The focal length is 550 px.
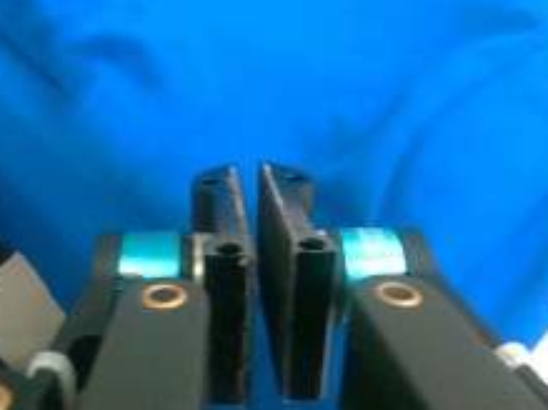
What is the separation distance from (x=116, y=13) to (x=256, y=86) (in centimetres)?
5.3

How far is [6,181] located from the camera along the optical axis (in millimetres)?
167

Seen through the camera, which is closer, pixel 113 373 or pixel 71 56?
pixel 113 373

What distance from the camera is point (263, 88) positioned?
18.7 centimetres

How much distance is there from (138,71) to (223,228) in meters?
0.103

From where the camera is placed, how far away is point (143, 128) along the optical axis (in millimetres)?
164

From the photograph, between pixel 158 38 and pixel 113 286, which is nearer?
pixel 113 286

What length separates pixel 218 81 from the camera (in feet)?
0.600

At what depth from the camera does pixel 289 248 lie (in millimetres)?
84

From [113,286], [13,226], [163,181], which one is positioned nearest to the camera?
[113,286]

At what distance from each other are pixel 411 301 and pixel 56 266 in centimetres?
13.1

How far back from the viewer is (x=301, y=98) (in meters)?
0.188

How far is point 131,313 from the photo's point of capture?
0.219 ft

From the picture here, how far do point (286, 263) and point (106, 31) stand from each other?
123mm

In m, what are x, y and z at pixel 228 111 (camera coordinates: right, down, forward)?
(-0.015, -0.031, 0.180)

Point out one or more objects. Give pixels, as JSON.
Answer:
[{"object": "cloth", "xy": [263, 66]}]

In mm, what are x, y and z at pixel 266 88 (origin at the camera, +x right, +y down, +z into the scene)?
(-3, -40, 188)

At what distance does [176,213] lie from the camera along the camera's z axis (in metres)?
0.153
